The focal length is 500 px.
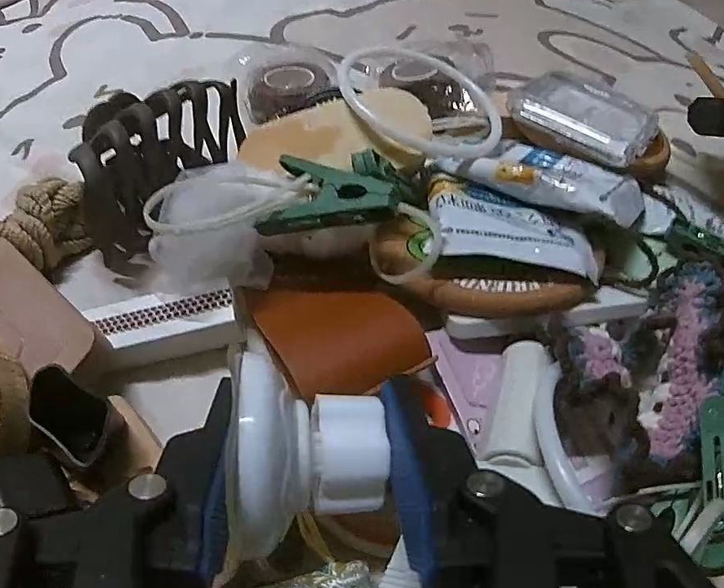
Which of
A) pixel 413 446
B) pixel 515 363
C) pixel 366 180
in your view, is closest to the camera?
pixel 413 446

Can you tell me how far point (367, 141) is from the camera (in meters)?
0.20

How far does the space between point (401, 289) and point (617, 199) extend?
0.323ft

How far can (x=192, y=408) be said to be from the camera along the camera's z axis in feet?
0.53

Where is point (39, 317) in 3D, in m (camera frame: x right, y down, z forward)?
(-0.107, 0.009, 0.142)

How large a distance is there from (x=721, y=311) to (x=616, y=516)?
113mm

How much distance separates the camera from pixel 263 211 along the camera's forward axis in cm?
16.9

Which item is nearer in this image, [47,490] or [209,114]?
[47,490]

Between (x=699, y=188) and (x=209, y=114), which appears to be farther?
(x=699, y=188)

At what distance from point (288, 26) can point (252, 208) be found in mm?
285

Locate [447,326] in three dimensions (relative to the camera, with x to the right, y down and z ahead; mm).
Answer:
(29, 11, 169)

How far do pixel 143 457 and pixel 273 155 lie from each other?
0.413ft

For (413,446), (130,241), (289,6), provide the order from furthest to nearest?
(289,6) → (130,241) → (413,446)

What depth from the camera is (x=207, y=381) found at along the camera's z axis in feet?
0.55

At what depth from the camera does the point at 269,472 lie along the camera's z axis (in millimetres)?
93

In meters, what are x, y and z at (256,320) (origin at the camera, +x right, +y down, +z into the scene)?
(-0.036, 0.009, 0.169)

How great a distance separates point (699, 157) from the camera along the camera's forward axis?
0.27 m

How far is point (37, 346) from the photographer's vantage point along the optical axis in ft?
0.44

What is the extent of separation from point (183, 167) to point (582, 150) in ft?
0.60

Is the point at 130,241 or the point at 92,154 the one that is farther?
the point at 130,241

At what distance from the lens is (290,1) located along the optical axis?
1.353ft

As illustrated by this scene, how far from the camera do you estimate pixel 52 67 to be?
333 mm
